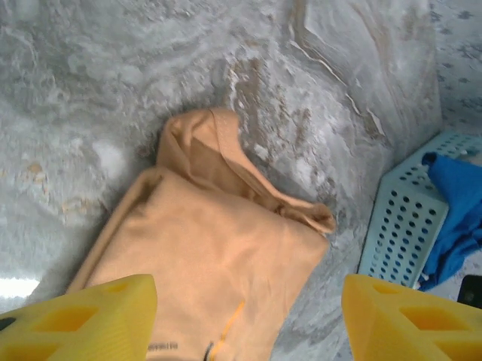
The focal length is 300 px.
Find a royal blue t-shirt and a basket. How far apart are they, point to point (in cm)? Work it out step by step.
Royal blue t-shirt: pixel (452, 203), depth: about 31.1 cm
Basket: pixel (398, 226), depth: about 38.3 cm
Gap in the image plane: about 4.0 cm
Depth gap = 38.3 - 31.1 = 7.2 cm
Straight-line distance = sqrt(gap in the image plane^2 + depth gap^2) = sqrt(4.0^2 + 7.2^2) = 8.2 cm
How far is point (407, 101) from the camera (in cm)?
33.3
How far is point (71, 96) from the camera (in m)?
0.116
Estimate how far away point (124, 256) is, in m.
0.144
